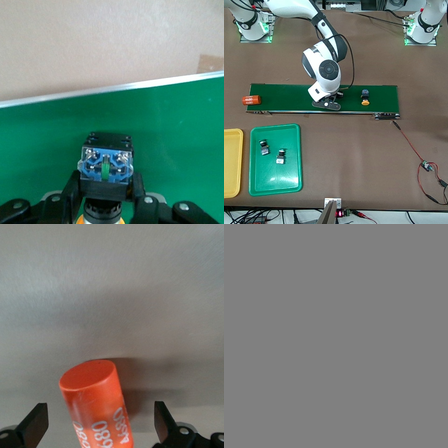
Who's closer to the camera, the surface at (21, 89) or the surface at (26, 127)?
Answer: surface at (26, 127)
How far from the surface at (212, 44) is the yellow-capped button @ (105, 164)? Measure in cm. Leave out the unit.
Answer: 17.3
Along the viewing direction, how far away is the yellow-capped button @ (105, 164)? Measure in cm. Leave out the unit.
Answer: 13.9
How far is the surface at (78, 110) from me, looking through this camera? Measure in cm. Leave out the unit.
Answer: 15.8
